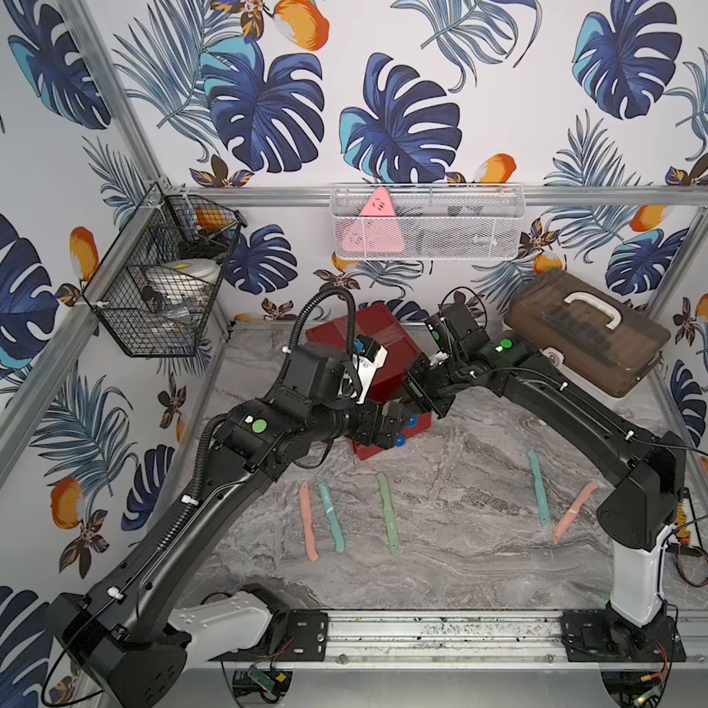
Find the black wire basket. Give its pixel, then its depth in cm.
(156, 289), 83.2 cm
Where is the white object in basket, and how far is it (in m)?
(189, 282), 0.820 m
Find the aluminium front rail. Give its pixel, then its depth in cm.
(357, 638), 77.3 cm
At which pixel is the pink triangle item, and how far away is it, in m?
(377, 230), 0.917 m
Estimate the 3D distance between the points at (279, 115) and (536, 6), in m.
0.483
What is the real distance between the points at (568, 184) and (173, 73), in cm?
78.9
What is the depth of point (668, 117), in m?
0.847
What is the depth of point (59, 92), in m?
0.695
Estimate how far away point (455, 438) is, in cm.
101.4
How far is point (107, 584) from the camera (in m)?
0.396
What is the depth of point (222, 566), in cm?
83.6
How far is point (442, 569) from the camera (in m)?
0.838
